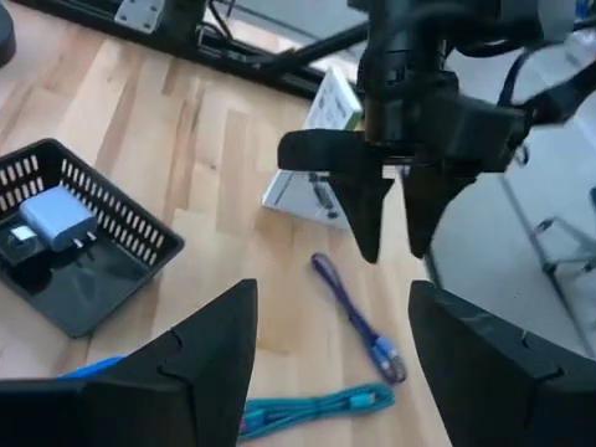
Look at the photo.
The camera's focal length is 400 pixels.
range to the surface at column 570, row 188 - 282.9 cm.
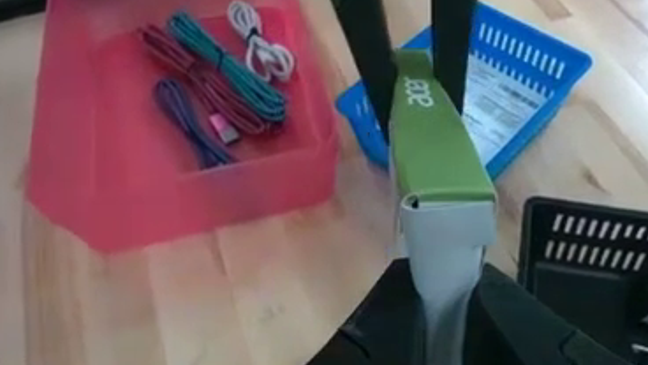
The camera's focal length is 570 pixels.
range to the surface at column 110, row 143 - 46.2 cm.
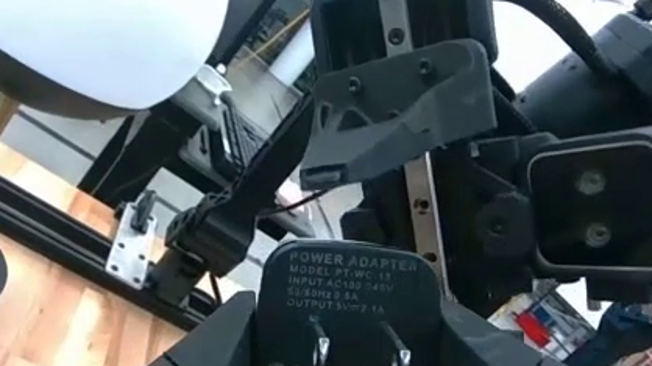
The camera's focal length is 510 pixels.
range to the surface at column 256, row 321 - 8.8 cm.
